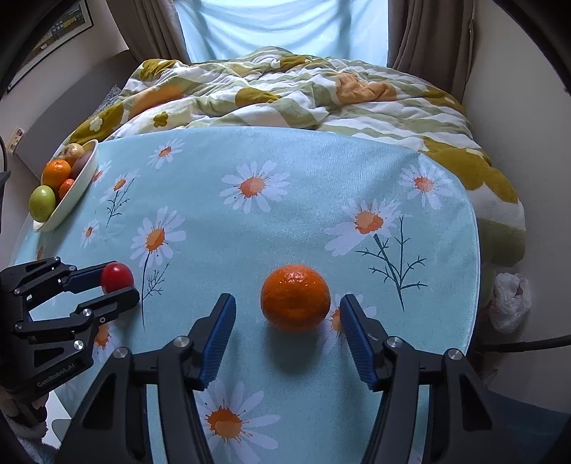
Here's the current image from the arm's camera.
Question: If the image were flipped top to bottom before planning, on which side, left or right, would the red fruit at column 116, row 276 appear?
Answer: Left

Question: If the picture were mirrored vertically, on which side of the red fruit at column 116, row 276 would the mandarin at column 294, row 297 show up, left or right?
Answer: Right

